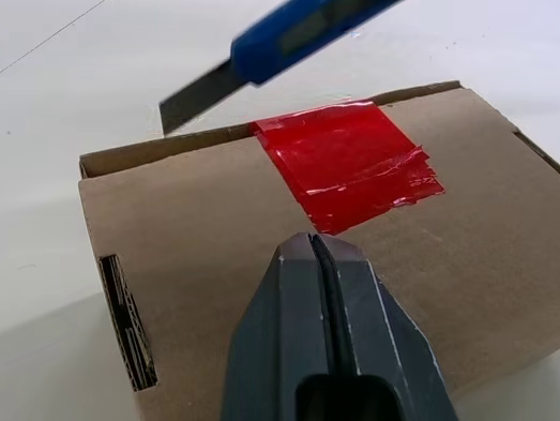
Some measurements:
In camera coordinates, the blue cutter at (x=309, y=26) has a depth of 0.109 metres.
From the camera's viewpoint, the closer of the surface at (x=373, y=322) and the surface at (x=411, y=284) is the surface at (x=373, y=322).
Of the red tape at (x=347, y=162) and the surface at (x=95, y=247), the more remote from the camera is the red tape at (x=347, y=162).
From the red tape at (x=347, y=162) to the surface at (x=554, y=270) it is 0.066 metres.
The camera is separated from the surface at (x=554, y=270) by 0.114 metres.
